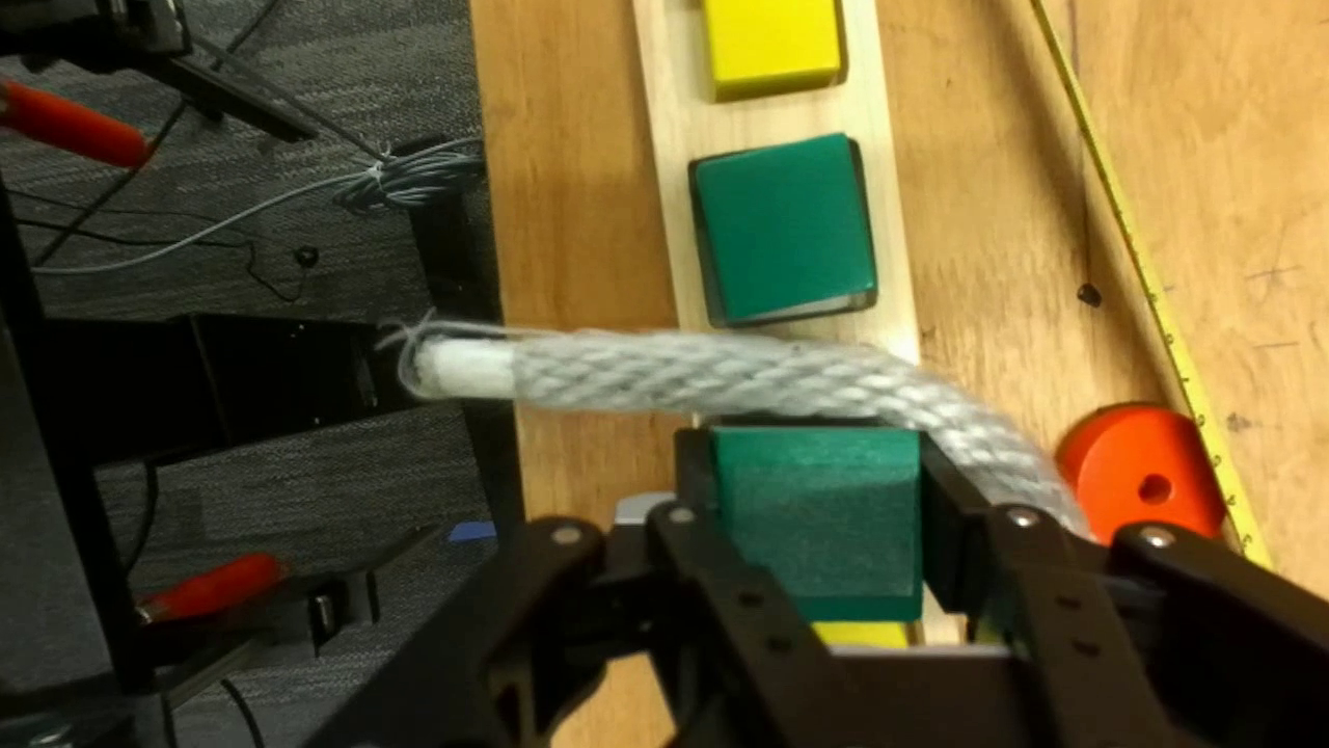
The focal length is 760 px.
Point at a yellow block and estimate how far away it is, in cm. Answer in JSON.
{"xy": [777, 55], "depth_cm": 16.4}
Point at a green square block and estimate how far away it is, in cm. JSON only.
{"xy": [777, 195], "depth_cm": 15.7}
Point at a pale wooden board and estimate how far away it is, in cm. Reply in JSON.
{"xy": [703, 128], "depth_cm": 17.3}
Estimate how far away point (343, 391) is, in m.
0.579
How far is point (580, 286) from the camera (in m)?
0.187
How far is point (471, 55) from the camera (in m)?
1.069
